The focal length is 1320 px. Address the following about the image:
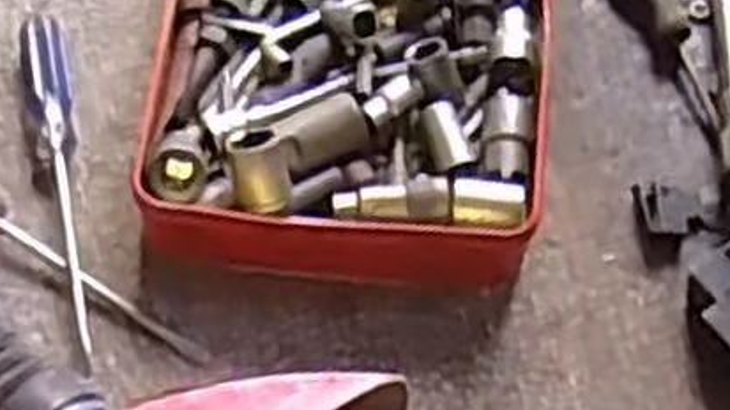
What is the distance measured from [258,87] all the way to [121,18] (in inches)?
4.15

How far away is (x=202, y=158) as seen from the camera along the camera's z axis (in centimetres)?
71.4

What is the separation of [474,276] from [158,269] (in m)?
0.171

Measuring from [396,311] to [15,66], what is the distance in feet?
0.895

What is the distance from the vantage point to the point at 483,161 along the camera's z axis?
73.1 cm

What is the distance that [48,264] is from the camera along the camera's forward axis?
0.713m

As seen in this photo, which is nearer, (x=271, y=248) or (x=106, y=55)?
(x=271, y=248)

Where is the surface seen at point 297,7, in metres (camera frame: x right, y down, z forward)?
(-0.040, -0.117, 0.782)

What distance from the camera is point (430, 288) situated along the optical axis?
0.712 meters

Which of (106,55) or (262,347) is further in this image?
(106,55)

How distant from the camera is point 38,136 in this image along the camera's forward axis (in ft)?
2.443

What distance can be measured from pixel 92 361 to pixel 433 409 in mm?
179

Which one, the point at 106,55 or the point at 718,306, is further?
the point at 106,55

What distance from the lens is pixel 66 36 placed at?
79.0 cm

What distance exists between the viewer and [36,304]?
705 millimetres

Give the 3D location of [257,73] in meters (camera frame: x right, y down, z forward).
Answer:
(-0.063, -0.077, 0.765)

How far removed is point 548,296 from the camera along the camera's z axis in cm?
71.7

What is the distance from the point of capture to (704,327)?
699 millimetres

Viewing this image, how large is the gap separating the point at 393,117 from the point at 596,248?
0.134m

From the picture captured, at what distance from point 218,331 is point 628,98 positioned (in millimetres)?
279

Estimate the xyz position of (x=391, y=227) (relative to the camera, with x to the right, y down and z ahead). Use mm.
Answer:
(14, 12, 705)
